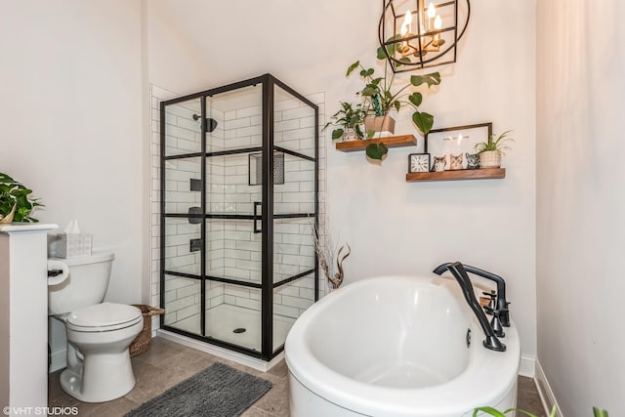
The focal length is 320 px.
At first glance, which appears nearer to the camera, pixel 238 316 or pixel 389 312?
pixel 389 312

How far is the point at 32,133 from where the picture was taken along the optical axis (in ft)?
6.44

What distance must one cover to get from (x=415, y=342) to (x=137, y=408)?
1621mm

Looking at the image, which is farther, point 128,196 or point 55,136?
point 128,196

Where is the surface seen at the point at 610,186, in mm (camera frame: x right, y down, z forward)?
(950, -72, 1005)

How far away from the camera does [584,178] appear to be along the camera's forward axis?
4.04 feet

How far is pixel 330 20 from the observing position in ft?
8.07

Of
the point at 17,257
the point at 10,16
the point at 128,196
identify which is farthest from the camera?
the point at 128,196

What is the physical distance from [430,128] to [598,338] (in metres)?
1.44

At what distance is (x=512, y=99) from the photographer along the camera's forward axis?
209 cm

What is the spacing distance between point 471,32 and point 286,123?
144cm

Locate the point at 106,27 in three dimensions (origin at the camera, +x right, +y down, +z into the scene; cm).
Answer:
(-154, -135, 236)

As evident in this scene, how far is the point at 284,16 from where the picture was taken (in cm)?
251

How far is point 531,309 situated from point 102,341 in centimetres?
260

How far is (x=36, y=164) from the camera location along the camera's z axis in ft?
6.50

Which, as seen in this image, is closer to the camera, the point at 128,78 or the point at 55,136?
the point at 55,136

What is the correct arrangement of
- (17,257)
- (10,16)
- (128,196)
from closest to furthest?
(17,257)
(10,16)
(128,196)

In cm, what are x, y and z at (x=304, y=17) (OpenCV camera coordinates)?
(-7, -151, 249)

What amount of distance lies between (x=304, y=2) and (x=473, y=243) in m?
2.17

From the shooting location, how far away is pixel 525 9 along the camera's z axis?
80.1 inches

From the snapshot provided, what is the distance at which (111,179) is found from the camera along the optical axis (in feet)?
7.82

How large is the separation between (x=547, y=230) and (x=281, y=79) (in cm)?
236

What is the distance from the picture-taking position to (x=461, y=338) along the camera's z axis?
1712 mm
